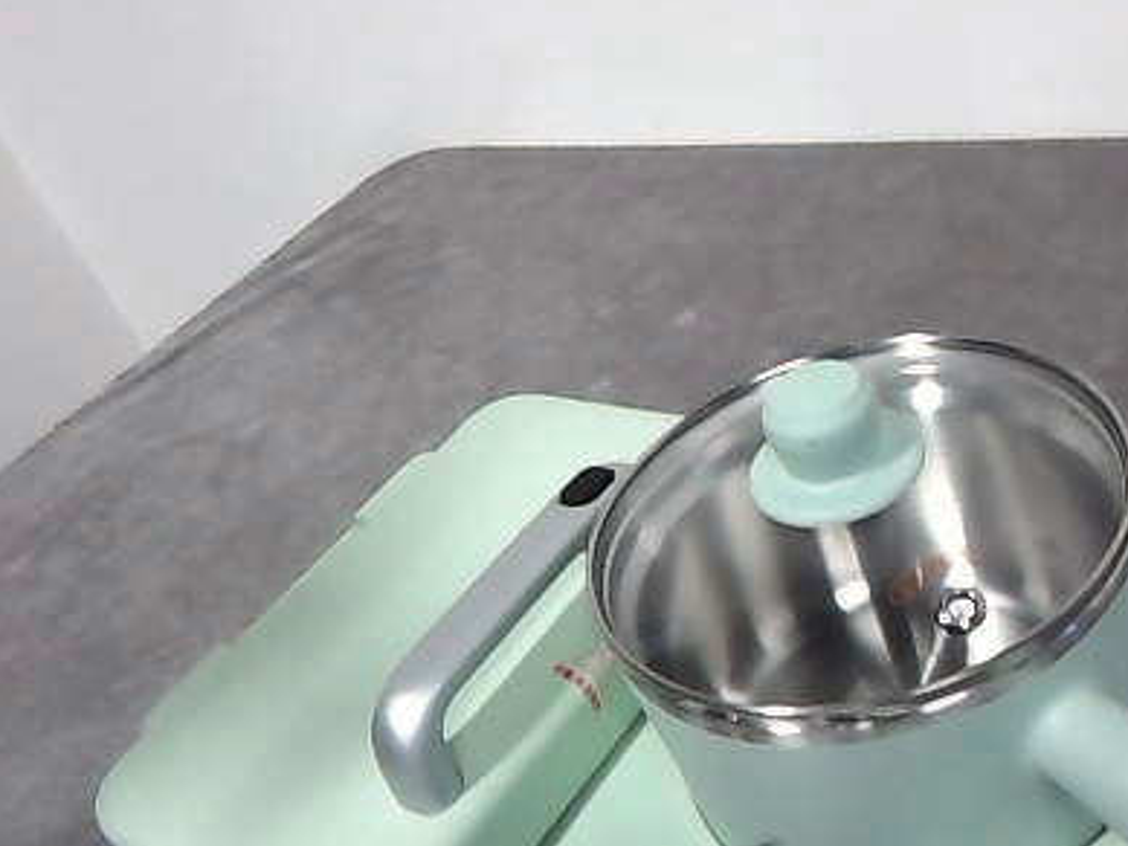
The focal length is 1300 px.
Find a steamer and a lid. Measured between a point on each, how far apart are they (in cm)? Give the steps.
Steamer: at (917, 766), depth ≈ 32.7 cm
Lid: at (856, 520), depth ≈ 35.3 cm
Offset in the image plane ≈ 6.4 cm
Depth offset = 35.3 - 32.7 = 2.6 cm
Straight-line distance = √(offset in the image plane² + depth offset²) = √(6.4² + 2.6²) = 6.9 cm
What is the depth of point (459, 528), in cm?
51.2
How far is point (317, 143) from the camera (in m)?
1.16
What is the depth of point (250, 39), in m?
1.11
